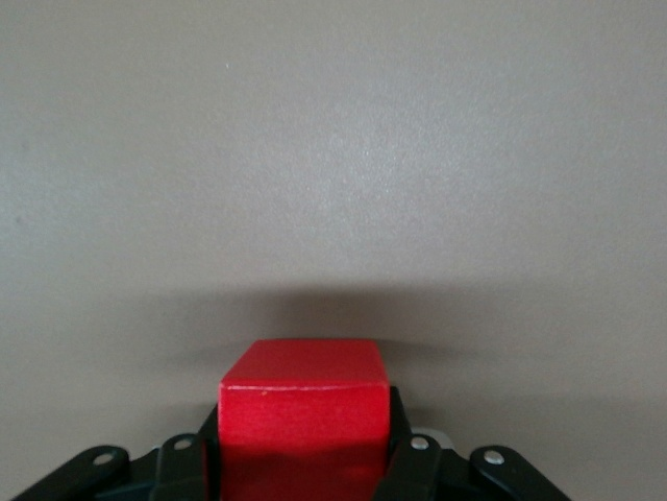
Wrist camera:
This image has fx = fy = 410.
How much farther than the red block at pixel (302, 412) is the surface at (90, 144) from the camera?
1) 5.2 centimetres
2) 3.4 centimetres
1) 5.2 centimetres
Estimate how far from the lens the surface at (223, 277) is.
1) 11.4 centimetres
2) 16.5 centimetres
2) 16.5 centimetres
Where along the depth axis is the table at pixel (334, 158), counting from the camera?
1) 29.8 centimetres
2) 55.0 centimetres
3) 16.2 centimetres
3) 16.2 centimetres
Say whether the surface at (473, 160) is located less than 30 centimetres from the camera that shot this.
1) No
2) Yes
2) Yes
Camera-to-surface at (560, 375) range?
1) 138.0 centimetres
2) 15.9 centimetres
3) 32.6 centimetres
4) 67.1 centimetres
2) 15.9 centimetres
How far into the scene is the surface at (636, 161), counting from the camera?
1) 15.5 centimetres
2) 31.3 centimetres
1) 15.5 centimetres
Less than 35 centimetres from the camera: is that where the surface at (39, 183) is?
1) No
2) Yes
2) Yes
